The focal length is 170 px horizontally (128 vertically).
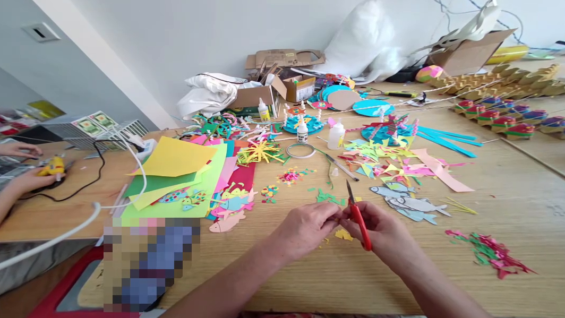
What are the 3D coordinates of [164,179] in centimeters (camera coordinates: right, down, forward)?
(-34.2, 7.7, 46.5)

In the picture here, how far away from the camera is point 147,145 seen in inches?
23.82

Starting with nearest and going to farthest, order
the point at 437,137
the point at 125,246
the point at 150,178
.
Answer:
the point at 125,246, the point at 150,178, the point at 437,137

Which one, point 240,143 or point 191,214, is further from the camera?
point 240,143

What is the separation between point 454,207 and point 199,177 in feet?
1.887

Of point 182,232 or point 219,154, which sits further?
point 219,154

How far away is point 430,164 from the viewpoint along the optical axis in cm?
43.7

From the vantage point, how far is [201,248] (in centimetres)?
32.7

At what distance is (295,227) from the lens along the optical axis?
0.228m

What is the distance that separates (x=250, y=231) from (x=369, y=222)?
8.63 inches

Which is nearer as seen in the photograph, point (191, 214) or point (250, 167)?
point (191, 214)

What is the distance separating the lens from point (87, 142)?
1.950 feet

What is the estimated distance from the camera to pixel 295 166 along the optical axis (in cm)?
47.4

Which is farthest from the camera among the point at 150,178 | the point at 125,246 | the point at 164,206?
the point at 150,178

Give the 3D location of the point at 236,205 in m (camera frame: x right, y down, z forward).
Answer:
(-0.108, 0.143, 0.388)

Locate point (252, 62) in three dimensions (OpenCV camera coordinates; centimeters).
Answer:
(-16.4, -70.0, 85.3)

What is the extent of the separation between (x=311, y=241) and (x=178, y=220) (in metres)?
0.287

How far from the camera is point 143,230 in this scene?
1.071ft

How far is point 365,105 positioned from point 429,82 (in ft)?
1.488

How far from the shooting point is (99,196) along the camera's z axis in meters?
0.457

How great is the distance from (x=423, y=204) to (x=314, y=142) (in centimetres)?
32.2

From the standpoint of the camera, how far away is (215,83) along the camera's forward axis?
590mm

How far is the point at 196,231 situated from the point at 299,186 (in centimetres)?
26.4
